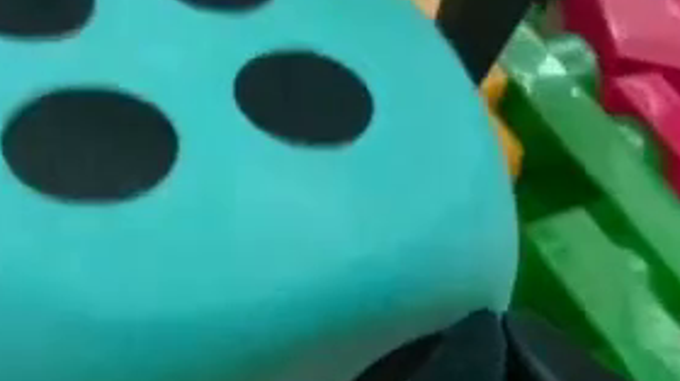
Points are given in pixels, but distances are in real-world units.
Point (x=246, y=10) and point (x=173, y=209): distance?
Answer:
~34mm
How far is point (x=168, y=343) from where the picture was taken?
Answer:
~78mm
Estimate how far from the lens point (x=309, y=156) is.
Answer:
~93mm
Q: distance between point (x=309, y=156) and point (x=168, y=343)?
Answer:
~27mm
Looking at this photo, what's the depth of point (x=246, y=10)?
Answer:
~106mm
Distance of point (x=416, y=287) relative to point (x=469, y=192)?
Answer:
~15mm
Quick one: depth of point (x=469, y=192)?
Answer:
~98mm
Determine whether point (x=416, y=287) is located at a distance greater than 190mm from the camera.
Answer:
no
